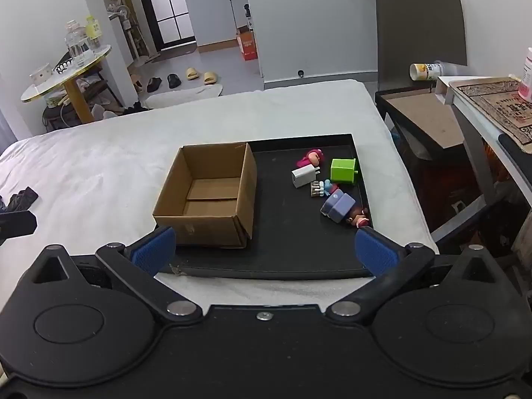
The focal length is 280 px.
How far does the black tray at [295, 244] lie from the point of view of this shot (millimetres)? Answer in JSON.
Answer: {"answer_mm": 441}
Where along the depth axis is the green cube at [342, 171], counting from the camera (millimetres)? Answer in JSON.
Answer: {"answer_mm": 494}
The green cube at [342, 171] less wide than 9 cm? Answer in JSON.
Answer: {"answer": true}
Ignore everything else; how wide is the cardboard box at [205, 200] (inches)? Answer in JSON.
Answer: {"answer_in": 6.3}
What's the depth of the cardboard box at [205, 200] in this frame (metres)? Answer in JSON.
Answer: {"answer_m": 0.530}
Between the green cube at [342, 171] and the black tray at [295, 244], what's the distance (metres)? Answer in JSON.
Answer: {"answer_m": 0.158}
